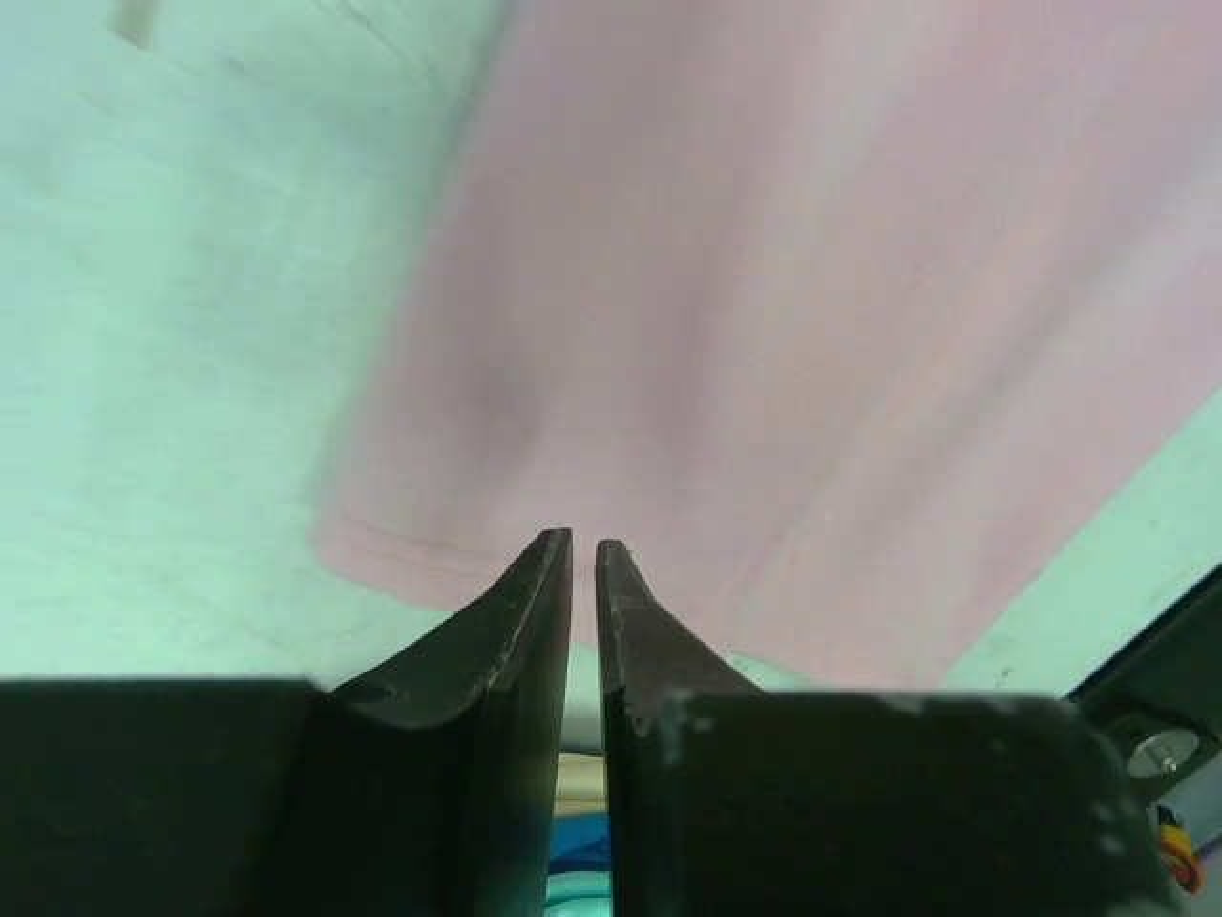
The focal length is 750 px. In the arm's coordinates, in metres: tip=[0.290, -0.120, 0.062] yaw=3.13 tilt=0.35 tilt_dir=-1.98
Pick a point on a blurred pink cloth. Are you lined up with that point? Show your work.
Blurred pink cloth: pixel (802, 344)
Spot straight below the gripper: (563, 431)
Error right in the picture: about 0.060 m
Error up in the picture: about 0.020 m
Picture right, in the arm's axes = (cos(yaw), sin(yaw)) = (cos(3.13), sin(3.13)) = (-1.000, 0.012)
Picture up, in the arm's axes = (-sin(yaw), cos(yaw)) = (-0.012, -1.000)
Move = error right * picture right + error up * picture up = 0.060 * (-1.000, 0.012) + 0.020 * (-0.012, -1.000) = (-0.060, -0.019) m
Goal = tip + move = (0.290, -0.120) + (-0.060, -0.019) = (0.230, -0.139) m
Distance to move = sqrt((-0.060)^2 + (-0.019)^2) = 0.063 m
Lined up (within 0.02 m)? 0.063 >= 0.02, so no
